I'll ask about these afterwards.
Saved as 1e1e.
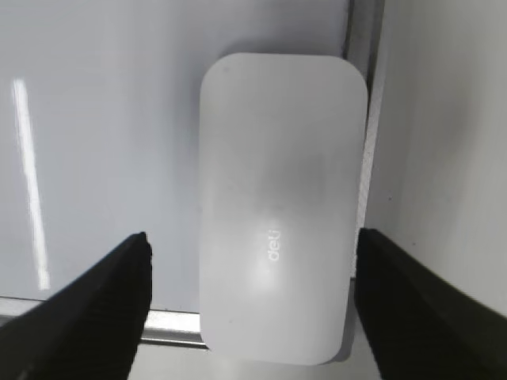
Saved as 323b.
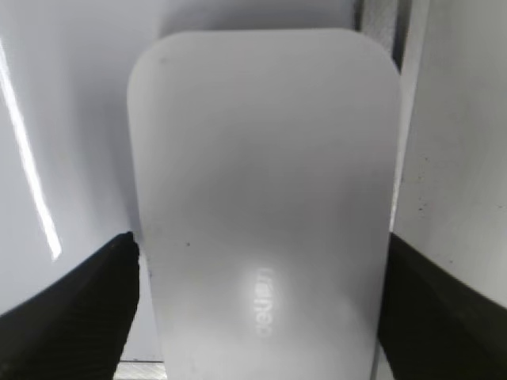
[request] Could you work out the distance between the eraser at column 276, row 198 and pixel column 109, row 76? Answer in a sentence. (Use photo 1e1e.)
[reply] It comes to 3.6 in.
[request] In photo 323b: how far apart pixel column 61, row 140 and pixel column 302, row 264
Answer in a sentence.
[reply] The distance is about 3.3 in.
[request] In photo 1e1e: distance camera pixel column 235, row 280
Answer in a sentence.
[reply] It's about 6.3 in away.
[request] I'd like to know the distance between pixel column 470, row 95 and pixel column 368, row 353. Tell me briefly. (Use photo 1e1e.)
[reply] Around 5.4 in.
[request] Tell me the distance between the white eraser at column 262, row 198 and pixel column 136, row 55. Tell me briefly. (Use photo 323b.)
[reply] Just about 2.2 in.
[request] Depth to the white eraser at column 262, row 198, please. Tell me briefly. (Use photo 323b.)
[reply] 3.8 in.
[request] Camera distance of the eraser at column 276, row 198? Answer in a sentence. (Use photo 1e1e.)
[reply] It's about 5.9 in away.
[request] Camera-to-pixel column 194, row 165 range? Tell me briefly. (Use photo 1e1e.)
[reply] Depth: 7.0 in.
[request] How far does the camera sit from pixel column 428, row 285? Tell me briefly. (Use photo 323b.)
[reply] Looks like 3.4 in.
